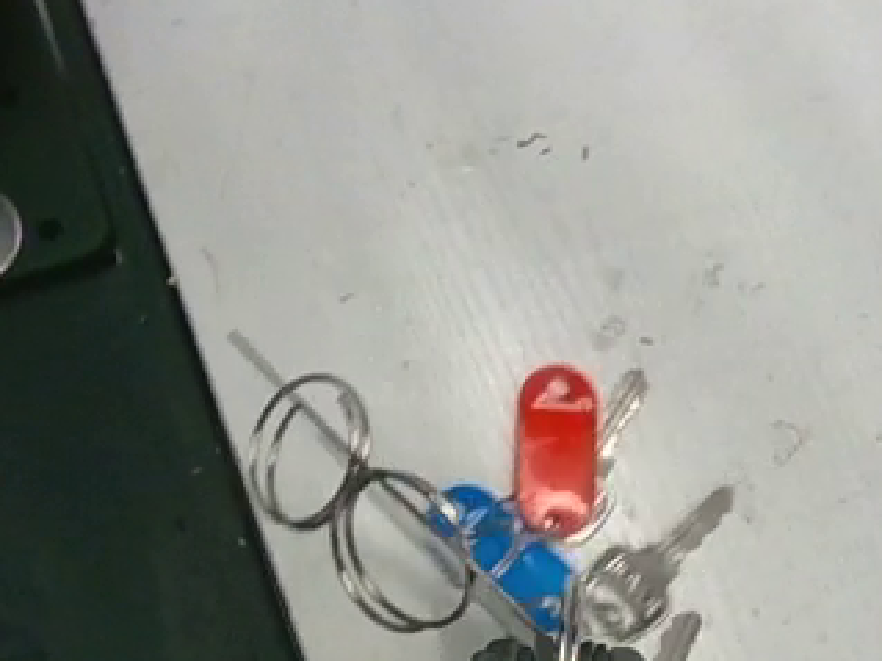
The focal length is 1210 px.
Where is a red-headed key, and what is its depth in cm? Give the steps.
Position in the image: (554, 396)
Opposite edges: (557, 366), (557, 535)
Size in pixels = 535 − 366 = 169 px
Real size ≈ 4.8 cm
Distance = focal length × real size ÷ size in pixels = 1210 × 4.8 ÷ 169 = 34.4 cm
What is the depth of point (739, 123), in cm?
36.2
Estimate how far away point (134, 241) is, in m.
0.328
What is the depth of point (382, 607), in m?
0.319
